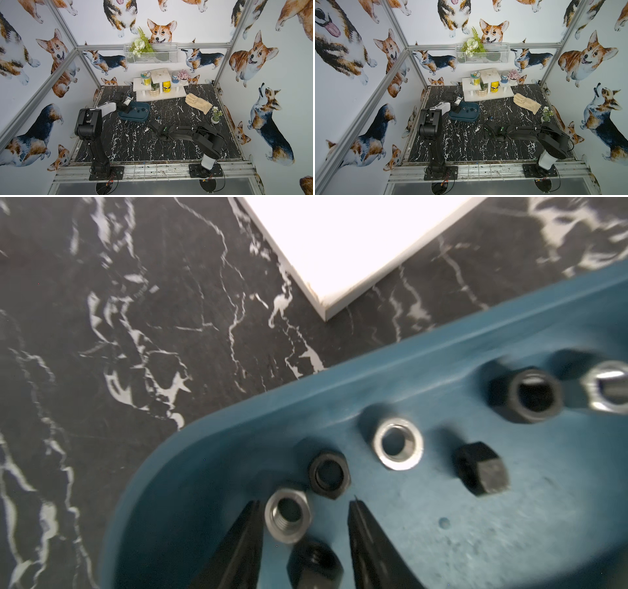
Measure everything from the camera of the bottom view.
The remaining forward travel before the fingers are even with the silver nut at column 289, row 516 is 1.5 cm.
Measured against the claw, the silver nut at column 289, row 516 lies left.
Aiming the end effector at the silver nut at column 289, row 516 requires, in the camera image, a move down.
